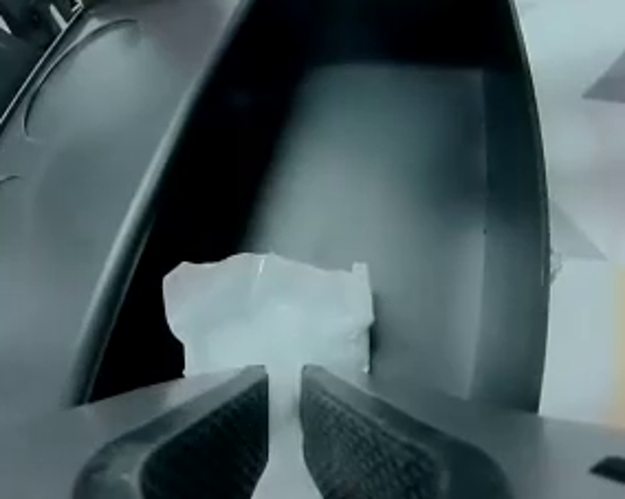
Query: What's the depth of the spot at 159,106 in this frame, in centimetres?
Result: The z-distance from the camera to the spot at 159,106 is 10.8 centimetres.
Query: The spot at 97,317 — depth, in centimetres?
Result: Relative to the camera, the spot at 97,317 sits at a depth of 8.8 centimetres.
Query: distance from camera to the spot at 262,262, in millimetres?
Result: From the lens, the spot at 262,262 is about 110 millimetres away.
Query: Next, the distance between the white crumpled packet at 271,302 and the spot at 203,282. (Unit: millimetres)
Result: The Euclidean distance from the white crumpled packet at 271,302 to the spot at 203,282 measures 24 millimetres.
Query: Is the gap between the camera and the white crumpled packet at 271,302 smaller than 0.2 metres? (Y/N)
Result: Y
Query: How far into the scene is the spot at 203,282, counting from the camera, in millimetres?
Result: Measured from the camera, the spot at 203,282 is 107 millimetres away.
